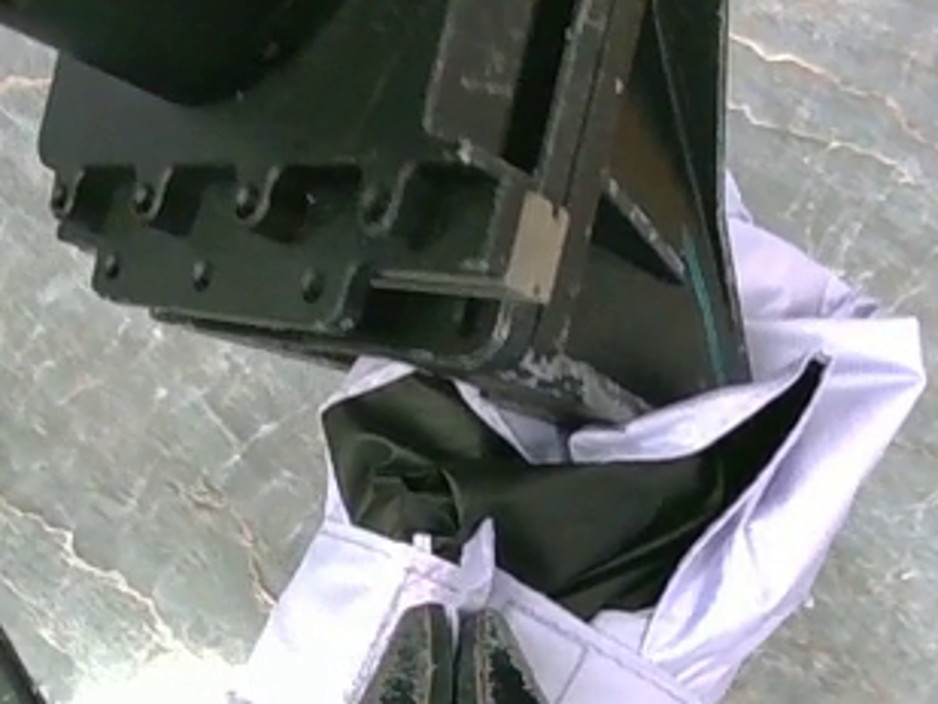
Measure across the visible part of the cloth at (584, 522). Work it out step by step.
Real size ≈ 6.8 cm
Opposite edges: (358, 367), (760, 643)
Size in pixels = √((760 − 358)² + (643 − 367)²) = 488 px
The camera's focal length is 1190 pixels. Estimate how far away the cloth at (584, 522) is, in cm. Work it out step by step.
Distance = focal length × real size / size in pixels = 1190 × 6.8 / 488 = 16.6 cm
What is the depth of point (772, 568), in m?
0.166
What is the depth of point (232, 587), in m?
0.321
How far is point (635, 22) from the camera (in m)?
0.126
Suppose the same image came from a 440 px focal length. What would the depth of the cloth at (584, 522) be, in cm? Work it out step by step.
Distance = focal length × real size / size in pixels = 440 × 6.8 / 488 = 6.1 cm
